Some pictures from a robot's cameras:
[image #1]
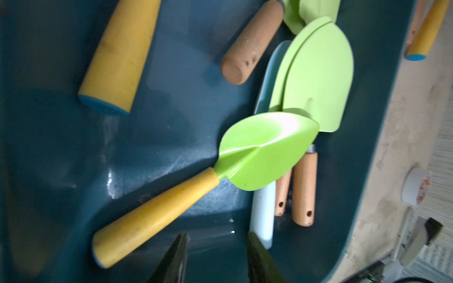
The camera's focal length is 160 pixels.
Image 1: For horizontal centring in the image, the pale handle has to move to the right.
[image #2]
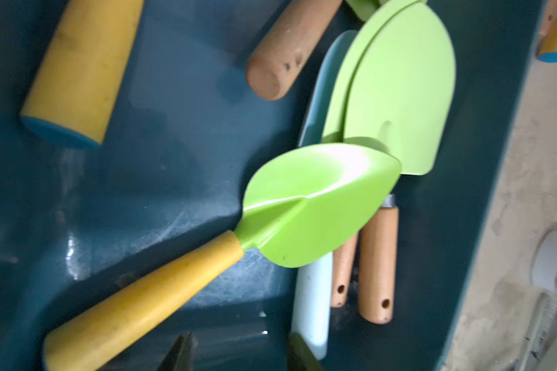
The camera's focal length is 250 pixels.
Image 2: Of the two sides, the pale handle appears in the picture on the left.
